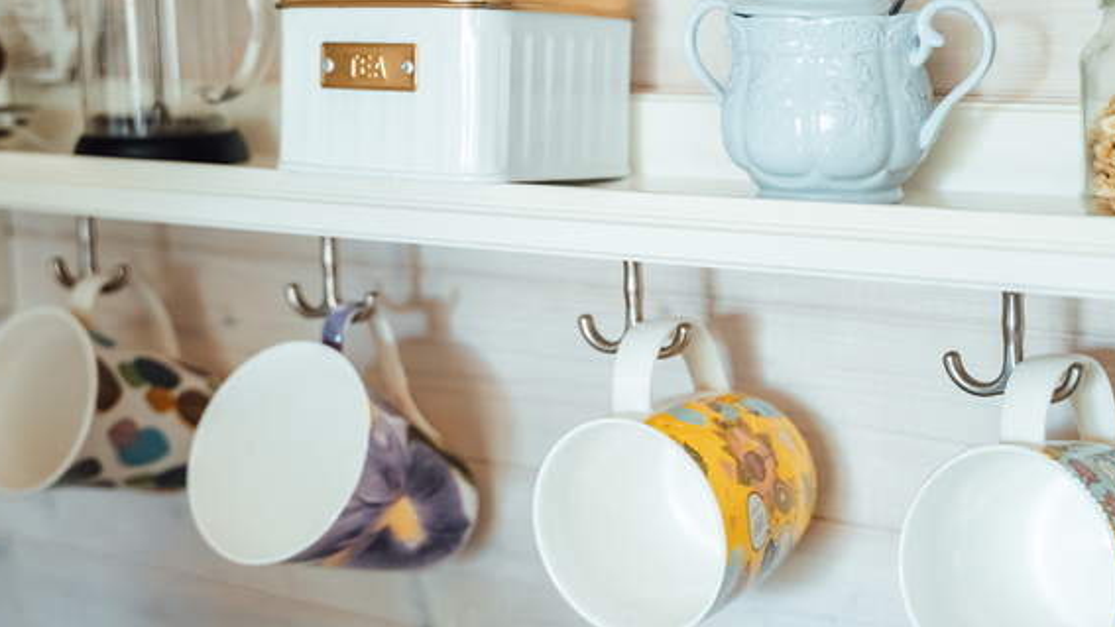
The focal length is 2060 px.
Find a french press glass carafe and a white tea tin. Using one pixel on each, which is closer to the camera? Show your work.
French press glass carafe: pixel (160, 2), depth ≈ 103.7 cm
White tea tin: pixel (453, 73), depth ≈ 90.1 cm
Compare the depths: 90.1 < 103.7
Closer: white tea tin
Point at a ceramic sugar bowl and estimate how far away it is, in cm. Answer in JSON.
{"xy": [830, 75], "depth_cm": 84.2}
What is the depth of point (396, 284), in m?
1.105
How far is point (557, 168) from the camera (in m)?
0.939
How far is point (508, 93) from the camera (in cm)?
90.5
